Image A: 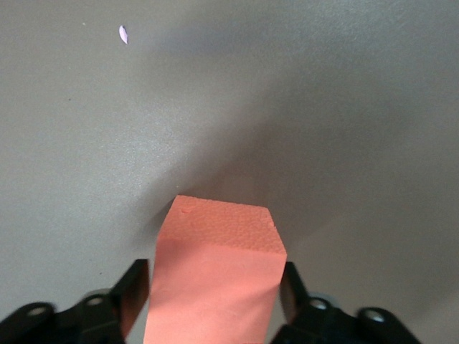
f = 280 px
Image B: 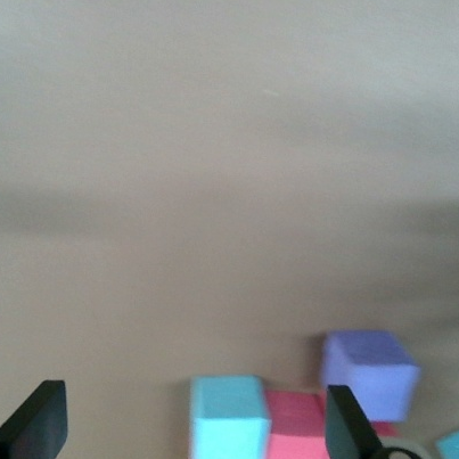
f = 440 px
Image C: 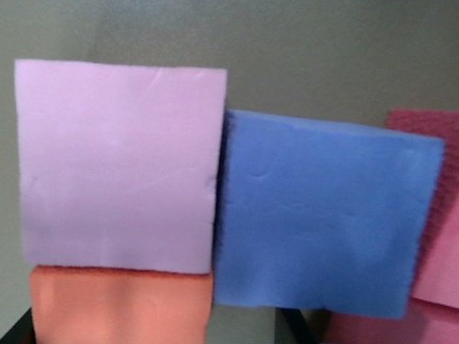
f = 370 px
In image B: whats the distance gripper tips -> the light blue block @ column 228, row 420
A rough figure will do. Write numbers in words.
twenty-five centimetres
